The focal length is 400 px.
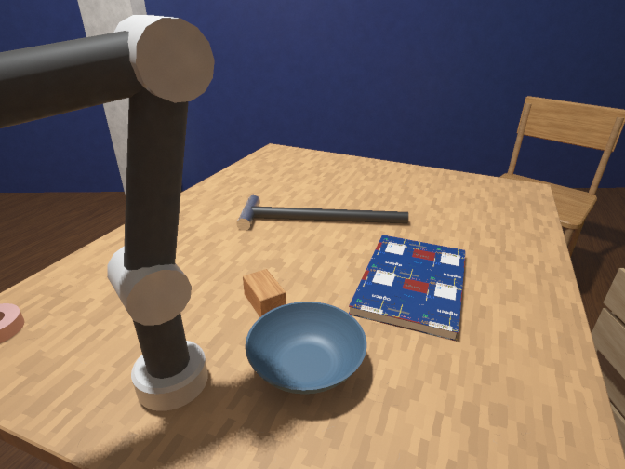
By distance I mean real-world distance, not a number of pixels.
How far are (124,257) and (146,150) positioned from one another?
4.22 inches

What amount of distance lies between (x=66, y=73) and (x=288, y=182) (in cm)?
73.0

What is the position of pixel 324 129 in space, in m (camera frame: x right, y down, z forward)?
(0.086, -0.728, 2.775)

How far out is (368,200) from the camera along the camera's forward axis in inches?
36.02

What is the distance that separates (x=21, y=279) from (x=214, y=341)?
1961 millimetres

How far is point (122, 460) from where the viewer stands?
39.2 centimetres

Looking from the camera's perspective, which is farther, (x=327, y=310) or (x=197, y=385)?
(x=327, y=310)

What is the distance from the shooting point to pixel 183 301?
0.39 meters

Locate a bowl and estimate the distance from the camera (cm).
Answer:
(305, 347), 51.2 cm

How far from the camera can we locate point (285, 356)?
1.637 ft

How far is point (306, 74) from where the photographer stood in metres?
2.59

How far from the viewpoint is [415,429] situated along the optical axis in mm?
416

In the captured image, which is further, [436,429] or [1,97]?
[436,429]

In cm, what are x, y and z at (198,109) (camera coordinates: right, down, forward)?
(-74.7, -82.6, 267.5)

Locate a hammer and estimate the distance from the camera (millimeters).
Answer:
(314, 214), 809 millimeters

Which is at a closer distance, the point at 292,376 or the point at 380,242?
the point at 292,376

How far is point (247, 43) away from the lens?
8.173ft

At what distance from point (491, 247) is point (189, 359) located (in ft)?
1.86

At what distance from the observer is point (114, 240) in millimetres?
752

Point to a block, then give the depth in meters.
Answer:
(263, 291), 0.562 meters
